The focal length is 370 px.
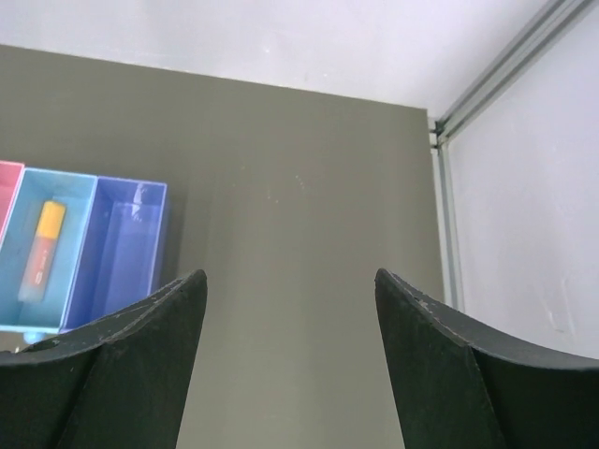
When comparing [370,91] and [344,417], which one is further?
[370,91]

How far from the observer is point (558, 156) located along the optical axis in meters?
0.418

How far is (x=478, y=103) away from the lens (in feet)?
1.808

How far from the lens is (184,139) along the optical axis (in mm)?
512

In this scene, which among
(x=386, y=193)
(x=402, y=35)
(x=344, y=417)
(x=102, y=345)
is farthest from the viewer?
(x=386, y=193)

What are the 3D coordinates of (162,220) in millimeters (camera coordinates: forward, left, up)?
(406, 152, 8)

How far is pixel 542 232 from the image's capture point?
43.0cm

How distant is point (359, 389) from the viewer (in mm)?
451

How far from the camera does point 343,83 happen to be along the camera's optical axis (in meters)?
0.561

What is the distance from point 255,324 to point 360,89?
0.386 meters

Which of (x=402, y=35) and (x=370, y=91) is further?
(x=370, y=91)

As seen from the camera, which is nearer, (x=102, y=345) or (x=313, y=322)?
(x=102, y=345)

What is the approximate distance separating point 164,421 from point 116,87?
0.537 m

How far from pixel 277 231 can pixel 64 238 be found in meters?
0.261

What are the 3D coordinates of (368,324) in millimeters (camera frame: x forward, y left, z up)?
(478, -90, -126)

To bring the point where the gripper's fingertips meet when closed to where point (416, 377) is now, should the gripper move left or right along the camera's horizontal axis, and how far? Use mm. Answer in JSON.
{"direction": "right", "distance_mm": 36}

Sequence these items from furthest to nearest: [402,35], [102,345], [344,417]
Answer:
[402,35] → [344,417] → [102,345]

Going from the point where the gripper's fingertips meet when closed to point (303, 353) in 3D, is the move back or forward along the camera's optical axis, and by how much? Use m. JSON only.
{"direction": "forward", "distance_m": 0.303}

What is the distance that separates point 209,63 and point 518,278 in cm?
51.3

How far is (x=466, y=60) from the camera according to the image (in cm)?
50.8

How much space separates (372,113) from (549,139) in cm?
25.0

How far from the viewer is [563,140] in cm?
41.3

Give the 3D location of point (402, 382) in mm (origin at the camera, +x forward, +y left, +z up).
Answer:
(111, -32, -47)

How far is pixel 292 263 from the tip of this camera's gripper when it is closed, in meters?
0.338

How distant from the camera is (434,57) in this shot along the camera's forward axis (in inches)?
19.92

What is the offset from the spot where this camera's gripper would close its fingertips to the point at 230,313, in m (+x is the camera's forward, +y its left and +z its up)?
(0.302, 0.081, -0.086)

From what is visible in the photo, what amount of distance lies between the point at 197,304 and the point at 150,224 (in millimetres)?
365
